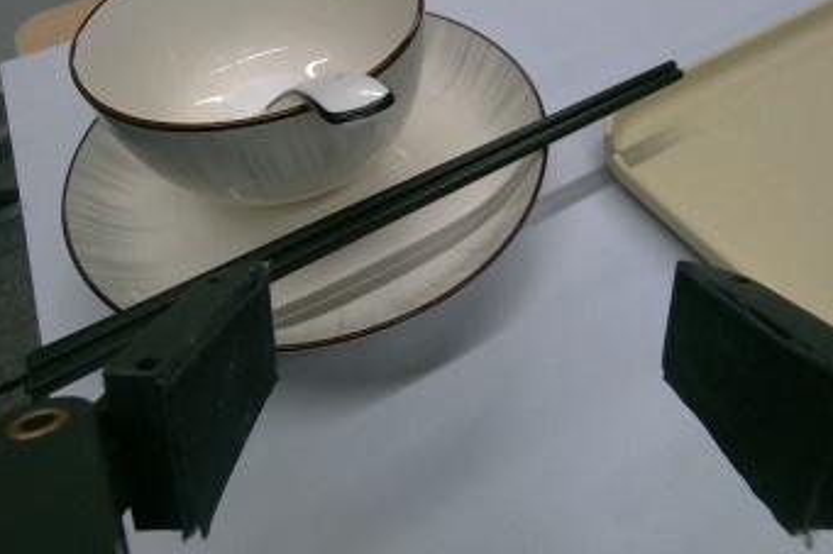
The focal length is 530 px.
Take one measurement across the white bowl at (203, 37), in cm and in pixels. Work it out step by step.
True size ~ 10.6 cm
Opposite edges: (79, 85), (416, 85)
Size in pixels = 416 - 79 = 337 px
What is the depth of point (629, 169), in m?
0.205
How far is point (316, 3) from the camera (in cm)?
21.4
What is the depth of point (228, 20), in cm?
21.1
